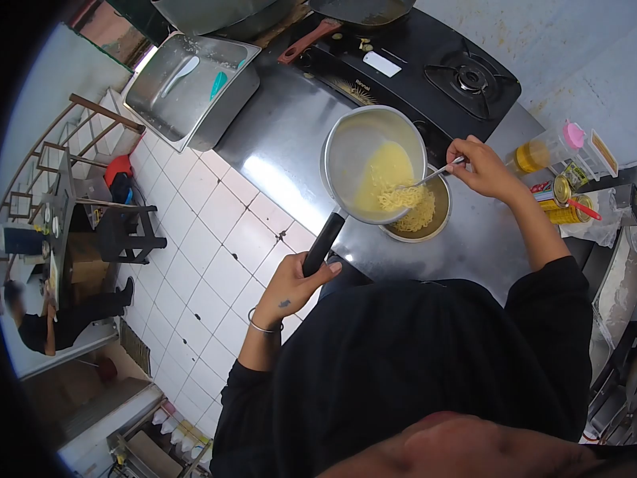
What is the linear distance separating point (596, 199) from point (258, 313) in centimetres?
85.5

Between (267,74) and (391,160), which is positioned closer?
(391,160)

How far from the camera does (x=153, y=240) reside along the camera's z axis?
1.652 metres

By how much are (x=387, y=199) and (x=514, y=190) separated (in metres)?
0.219

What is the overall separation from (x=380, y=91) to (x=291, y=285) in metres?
0.445

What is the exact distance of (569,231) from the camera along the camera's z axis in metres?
0.416

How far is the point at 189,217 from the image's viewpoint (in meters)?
1.646

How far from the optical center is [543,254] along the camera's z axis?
244mm

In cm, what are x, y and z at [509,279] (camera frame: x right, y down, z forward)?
(49.4, 11.0, 49.1)

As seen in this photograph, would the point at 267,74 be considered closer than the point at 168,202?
Yes

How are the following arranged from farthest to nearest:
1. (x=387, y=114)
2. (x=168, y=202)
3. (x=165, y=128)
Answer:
(x=168, y=202) > (x=165, y=128) > (x=387, y=114)

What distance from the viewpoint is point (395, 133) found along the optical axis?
0.403 metres

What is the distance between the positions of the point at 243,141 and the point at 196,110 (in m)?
0.267

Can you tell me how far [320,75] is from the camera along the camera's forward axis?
53.6 cm

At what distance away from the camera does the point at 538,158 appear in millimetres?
412

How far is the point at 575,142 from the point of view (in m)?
0.260

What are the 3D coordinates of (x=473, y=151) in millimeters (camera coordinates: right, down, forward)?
(226, -135, 296)

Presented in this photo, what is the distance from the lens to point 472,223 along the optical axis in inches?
20.06

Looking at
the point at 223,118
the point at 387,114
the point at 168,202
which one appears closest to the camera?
the point at 387,114

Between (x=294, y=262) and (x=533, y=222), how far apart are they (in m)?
0.355

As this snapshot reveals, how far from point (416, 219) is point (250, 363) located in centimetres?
43.2

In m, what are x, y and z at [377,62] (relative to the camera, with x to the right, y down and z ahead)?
(0.112, -0.406, 0.442)

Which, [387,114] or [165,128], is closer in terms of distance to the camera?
[387,114]
